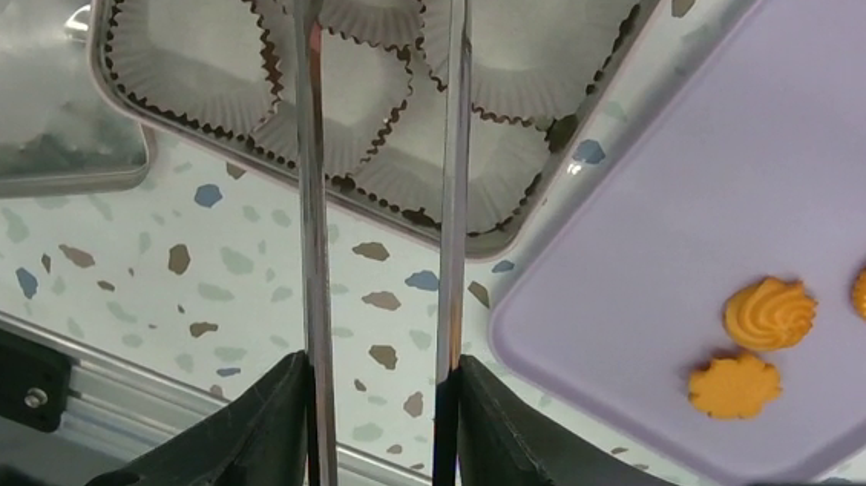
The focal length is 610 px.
If a hook dragged the tray at (741,187) horizontally until it lined up with the picture's centre, would it move left or right? left
From the wrist camera's view, if the gripper slides left, is it moving toward or away from the orange cookie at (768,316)? away from
